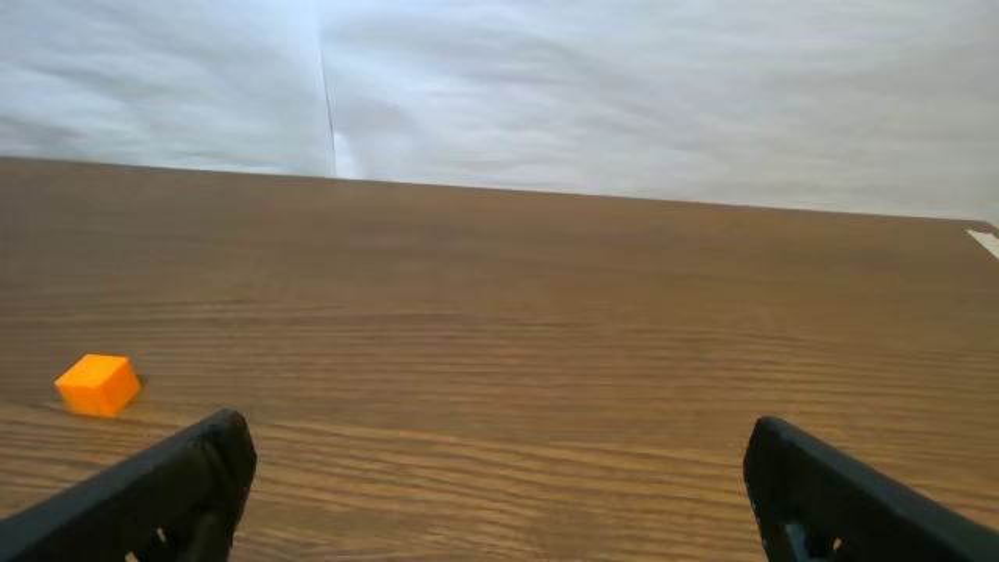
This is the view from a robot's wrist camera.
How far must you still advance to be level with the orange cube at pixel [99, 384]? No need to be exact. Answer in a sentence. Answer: The along-axis distance from the fingertips to the orange cube at pixel [99, 384] works out to 16 centimetres.
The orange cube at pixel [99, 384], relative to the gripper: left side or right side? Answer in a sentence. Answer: The orange cube at pixel [99, 384] is positioned to the gripper's left.
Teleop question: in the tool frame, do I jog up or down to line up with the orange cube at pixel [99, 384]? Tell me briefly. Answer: Go down.
